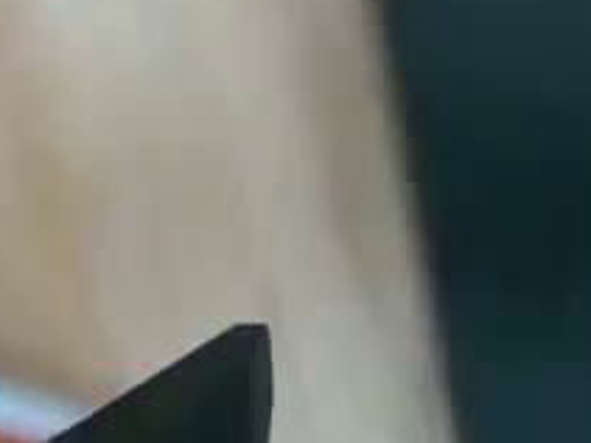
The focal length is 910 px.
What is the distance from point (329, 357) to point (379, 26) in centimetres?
4.9

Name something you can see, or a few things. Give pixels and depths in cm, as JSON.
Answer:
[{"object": "flat black strip", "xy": [561, 166], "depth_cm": 13.0}]

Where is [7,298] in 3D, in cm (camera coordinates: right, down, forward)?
(-4.0, 1.1, 13.3)

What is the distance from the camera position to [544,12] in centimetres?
12.4

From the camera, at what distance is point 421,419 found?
139mm

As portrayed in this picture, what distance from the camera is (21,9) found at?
0.123 meters

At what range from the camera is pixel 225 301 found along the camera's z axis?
0.440 ft

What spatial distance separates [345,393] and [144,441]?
0.066m

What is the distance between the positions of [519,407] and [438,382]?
0.55 inches

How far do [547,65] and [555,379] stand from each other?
0.160 ft

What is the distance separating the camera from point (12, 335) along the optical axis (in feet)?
0.442

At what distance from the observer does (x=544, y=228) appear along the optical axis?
132 mm

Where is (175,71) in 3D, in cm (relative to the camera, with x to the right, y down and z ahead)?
(-1.6, -2.0, 12.6)

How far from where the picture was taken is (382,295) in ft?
0.440

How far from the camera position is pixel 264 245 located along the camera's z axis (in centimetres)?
13.2
